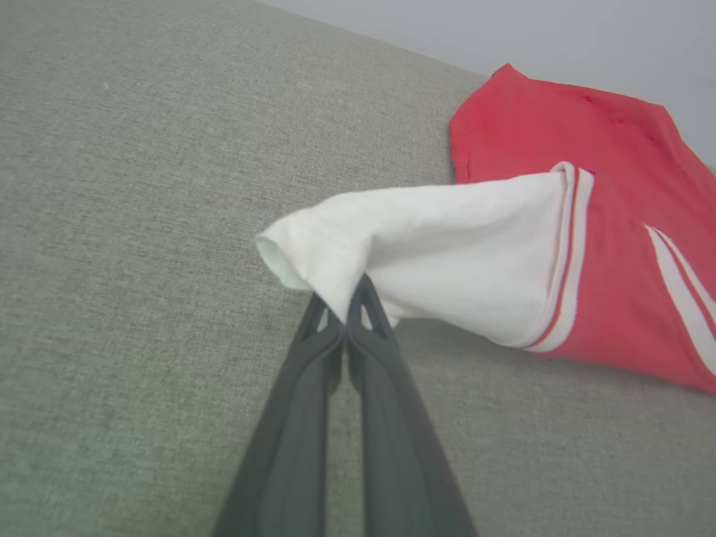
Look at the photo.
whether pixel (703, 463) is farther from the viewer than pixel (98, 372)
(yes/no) yes
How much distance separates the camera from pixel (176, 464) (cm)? 12.2 cm
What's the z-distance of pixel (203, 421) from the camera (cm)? 13.0 cm
